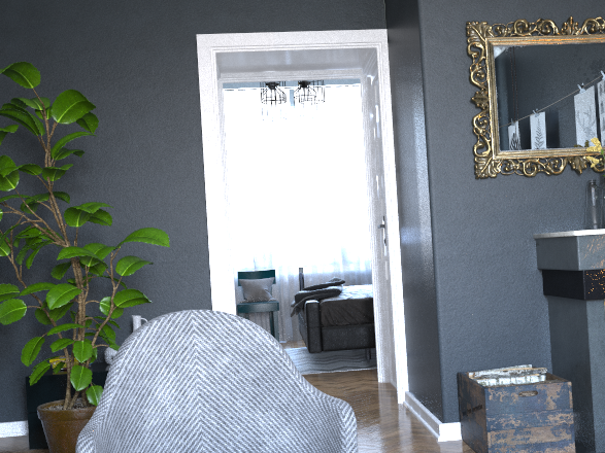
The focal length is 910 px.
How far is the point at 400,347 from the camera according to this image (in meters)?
5.48

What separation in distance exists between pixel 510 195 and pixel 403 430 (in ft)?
4.37

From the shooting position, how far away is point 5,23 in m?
5.49

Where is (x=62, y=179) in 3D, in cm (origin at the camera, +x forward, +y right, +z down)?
(547, -139, -27)

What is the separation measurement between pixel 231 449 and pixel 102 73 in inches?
141

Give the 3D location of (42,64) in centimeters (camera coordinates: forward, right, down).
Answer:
(549, -150, -94)

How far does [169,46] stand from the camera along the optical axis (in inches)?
218

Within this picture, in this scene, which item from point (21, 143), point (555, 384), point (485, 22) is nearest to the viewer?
point (555, 384)

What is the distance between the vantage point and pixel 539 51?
14.5 ft

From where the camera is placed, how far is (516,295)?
441cm

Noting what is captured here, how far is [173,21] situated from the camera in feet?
18.1

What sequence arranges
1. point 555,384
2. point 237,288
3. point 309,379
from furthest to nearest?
point 237,288, point 309,379, point 555,384

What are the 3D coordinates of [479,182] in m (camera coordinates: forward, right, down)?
(4.42, 0.87, -0.21)

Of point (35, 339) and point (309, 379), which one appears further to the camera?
point (309, 379)

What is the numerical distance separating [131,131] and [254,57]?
0.99 meters

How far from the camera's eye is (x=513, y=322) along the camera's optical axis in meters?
4.41

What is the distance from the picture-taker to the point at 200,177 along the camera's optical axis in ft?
18.1

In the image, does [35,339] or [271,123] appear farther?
[271,123]

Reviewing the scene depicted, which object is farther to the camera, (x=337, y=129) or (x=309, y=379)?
(x=337, y=129)

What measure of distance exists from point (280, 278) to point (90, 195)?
185 inches

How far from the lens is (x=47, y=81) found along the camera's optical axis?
5.49 m

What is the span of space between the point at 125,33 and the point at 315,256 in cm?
489

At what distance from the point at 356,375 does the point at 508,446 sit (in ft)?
10.3
